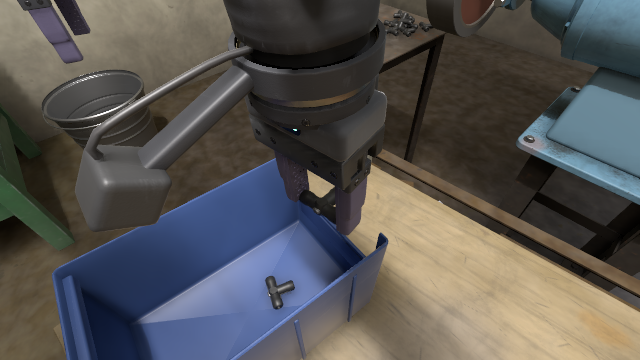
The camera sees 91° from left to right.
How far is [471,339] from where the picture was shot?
326mm

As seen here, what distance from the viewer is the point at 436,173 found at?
3.409ft

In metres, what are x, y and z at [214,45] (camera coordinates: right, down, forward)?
(-0.486, -0.619, 1.448)

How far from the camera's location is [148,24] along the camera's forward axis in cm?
123.0

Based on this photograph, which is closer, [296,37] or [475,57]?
[296,37]

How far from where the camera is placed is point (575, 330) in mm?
329

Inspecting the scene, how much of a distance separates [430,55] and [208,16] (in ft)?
3.350

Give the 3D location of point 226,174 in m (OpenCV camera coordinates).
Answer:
(-0.315, -0.019, 1.060)

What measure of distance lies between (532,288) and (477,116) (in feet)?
3.390

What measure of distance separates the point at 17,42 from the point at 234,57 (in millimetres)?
1364

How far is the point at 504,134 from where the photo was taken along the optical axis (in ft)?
3.826

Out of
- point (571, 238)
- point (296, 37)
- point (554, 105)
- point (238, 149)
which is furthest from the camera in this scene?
point (238, 149)

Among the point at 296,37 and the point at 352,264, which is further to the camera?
the point at 352,264

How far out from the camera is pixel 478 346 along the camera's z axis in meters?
0.321

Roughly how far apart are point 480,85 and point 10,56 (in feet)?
5.786

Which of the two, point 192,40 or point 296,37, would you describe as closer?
point 296,37

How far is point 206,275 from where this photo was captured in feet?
1.229

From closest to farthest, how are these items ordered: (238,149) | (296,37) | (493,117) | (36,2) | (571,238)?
(296,37) < (36,2) < (571,238) < (238,149) < (493,117)

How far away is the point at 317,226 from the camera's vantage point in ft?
1.249

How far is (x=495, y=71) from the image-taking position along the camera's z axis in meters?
1.480

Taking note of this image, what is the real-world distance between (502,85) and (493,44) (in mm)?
424

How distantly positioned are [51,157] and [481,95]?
1.701 metres

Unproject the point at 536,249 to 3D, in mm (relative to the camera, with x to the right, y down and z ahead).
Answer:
(578, 186, 840)
